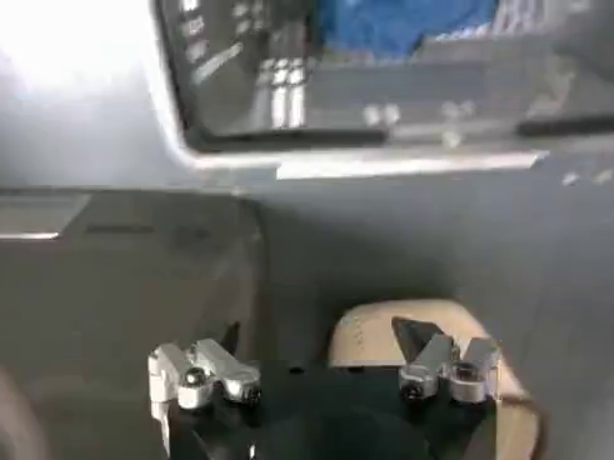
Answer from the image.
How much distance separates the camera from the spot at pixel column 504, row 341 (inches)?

Approx. 28.4 in.

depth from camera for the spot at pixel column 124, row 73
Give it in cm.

Approx. 50.0 cm.

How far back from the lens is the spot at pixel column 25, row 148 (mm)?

Approx. 545 mm.

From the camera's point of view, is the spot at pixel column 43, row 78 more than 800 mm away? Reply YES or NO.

NO.

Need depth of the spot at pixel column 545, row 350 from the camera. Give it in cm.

Approx. 73.5 cm.

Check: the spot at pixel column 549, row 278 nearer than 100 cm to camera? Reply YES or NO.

YES.

